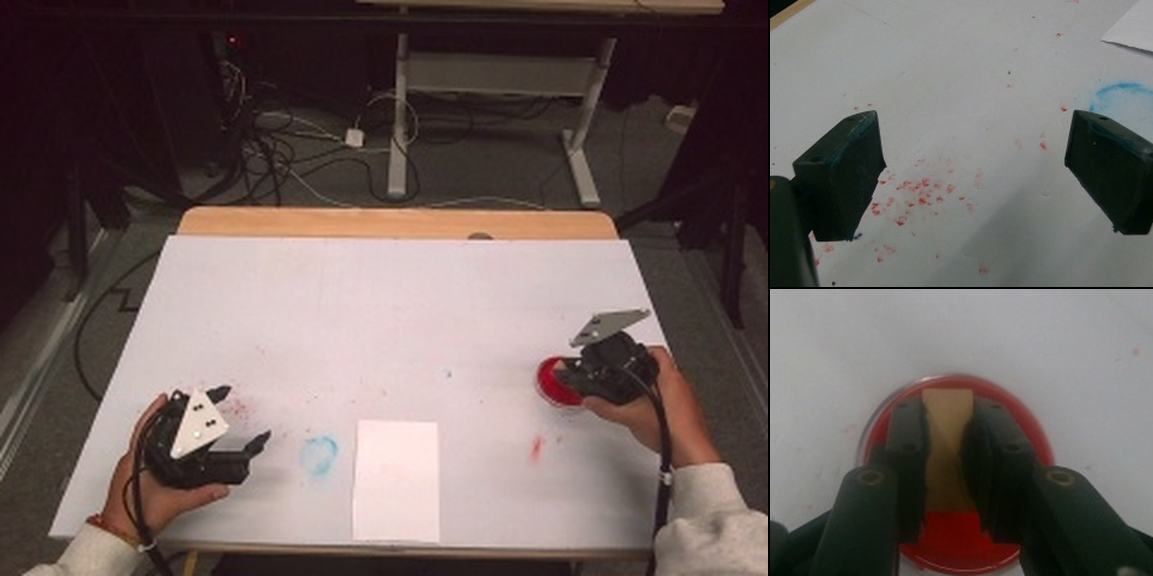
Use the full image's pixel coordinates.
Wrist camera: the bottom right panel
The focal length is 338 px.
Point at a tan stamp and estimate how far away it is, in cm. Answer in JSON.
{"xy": [947, 433], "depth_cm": 9.9}
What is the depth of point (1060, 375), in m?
0.165
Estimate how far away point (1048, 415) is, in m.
0.158
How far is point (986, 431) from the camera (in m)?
0.089
